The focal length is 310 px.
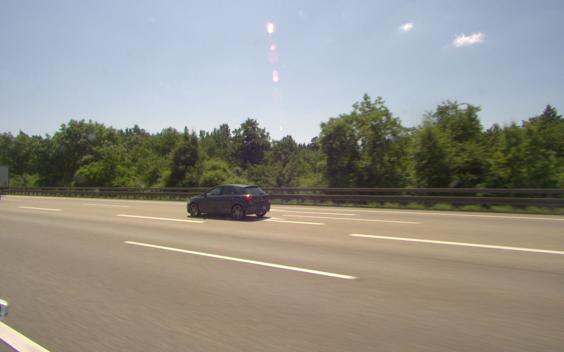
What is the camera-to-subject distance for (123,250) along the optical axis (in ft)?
22.9

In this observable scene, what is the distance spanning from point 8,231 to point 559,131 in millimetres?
89870

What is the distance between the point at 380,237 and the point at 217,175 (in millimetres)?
25799

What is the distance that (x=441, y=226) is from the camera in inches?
417

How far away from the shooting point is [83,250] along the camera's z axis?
7.01 m

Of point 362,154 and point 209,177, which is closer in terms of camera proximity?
point 362,154

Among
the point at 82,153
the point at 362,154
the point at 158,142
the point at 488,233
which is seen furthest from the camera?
the point at 158,142

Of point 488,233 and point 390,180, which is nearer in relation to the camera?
point 488,233

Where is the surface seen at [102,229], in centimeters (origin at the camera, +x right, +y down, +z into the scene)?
(-597, 171, 1036)

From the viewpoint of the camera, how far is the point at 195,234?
913 centimetres

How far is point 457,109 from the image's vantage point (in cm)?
2545

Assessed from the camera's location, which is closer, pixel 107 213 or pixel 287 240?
pixel 287 240

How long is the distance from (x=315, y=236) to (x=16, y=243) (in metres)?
7.65

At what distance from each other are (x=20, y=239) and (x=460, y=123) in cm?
2580

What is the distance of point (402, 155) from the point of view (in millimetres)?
25383

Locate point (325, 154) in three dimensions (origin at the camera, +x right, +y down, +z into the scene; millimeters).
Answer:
(3676, -1717, 26417)

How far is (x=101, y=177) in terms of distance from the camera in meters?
42.2

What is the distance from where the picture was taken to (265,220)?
40.4ft

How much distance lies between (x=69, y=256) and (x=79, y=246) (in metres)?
1.08

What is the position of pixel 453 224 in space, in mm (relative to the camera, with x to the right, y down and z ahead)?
(6147, 1662, 11098)

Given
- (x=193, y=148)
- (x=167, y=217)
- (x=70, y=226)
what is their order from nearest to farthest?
1. (x=70, y=226)
2. (x=167, y=217)
3. (x=193, y=148)

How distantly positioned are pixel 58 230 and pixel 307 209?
36.6ft

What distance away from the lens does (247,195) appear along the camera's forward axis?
1257cm
